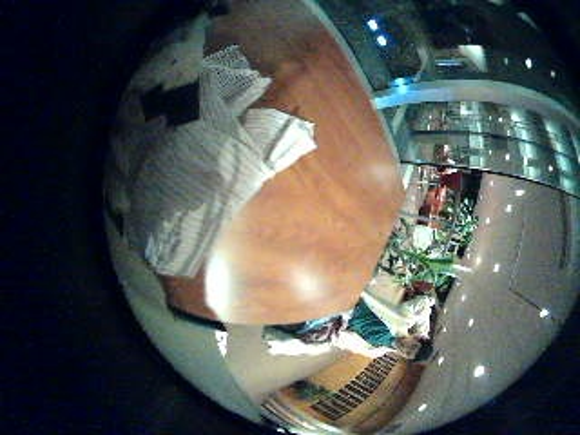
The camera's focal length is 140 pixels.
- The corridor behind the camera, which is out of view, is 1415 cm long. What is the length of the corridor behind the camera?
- 1415 cm
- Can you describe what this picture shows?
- A round fisheye view shows a pale striped cloth item on a brown wooden surface, with green plants and a bright indoor space with many small lights beyond it.
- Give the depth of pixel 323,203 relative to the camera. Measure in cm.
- 27.8 cm.
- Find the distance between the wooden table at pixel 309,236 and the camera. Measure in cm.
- 26.1 cm.
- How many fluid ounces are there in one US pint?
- There are 16 US fluid ounces in one US pint.
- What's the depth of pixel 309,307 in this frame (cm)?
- 28.5 cm.
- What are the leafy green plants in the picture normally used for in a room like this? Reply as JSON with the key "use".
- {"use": "decoration"}
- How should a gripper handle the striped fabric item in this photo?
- Pinch a fold of the cloth gently and lift it slowly so that it doesn't snag or slip.
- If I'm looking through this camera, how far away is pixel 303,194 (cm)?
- 23.9 cm.
